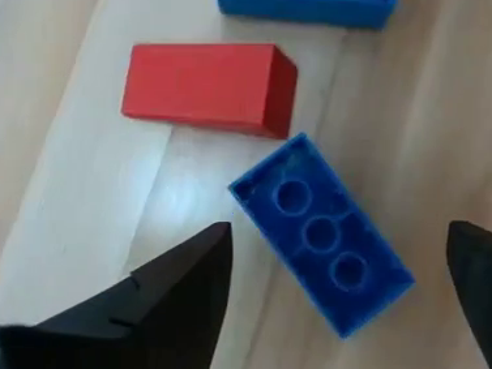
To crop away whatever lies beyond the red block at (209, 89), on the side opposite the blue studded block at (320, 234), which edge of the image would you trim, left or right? left
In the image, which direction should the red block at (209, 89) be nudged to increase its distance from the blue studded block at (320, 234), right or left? left
